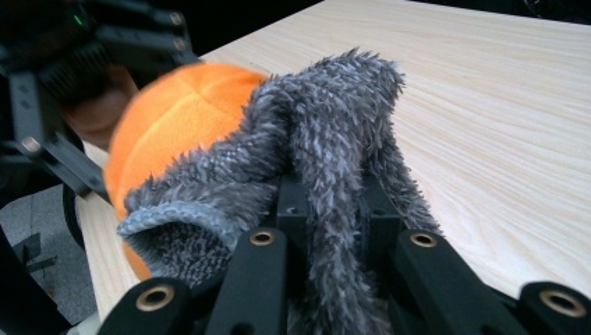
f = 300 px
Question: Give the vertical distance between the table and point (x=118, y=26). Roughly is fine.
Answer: It's 16cm up.

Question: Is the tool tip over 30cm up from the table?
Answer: No

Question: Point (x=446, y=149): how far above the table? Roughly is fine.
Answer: Its height is 0cm.

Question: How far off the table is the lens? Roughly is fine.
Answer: The camera is at 20cm.

